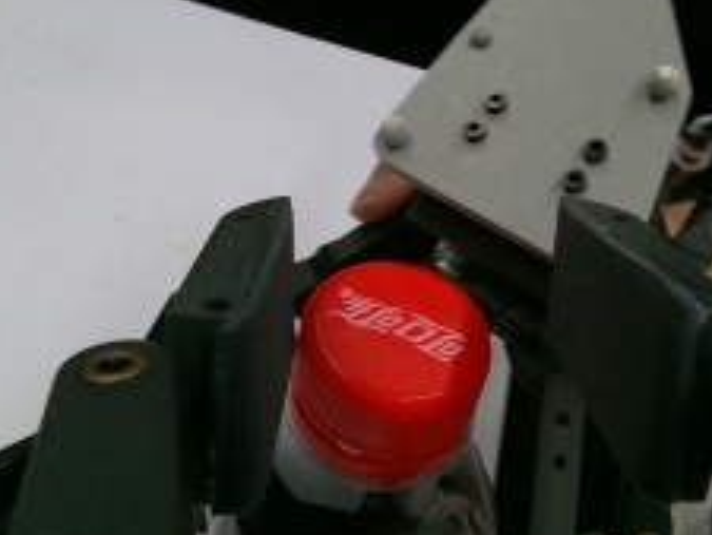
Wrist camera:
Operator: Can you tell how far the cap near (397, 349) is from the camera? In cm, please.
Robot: Somewhere near 12 cm.
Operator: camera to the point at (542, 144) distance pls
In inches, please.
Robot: 6 in.
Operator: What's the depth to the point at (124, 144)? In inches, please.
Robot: It's roughly 17 in from the lens.
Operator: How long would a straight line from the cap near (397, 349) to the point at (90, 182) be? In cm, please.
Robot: Around 33 cm, point to point.
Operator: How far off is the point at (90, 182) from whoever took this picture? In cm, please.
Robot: About 40 cm from the camera.
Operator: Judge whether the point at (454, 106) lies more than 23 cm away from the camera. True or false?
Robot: false
